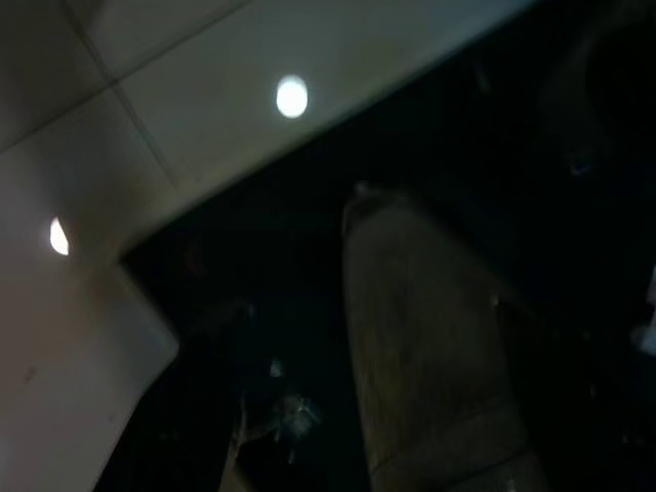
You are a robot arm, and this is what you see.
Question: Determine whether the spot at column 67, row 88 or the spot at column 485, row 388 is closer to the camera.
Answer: The spot at column 485, row 388

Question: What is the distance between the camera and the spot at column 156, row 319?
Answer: 54.8 centimetres

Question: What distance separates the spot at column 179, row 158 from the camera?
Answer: 51.2 centimetres

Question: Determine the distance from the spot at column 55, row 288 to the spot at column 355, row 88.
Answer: 45.6 centimetres

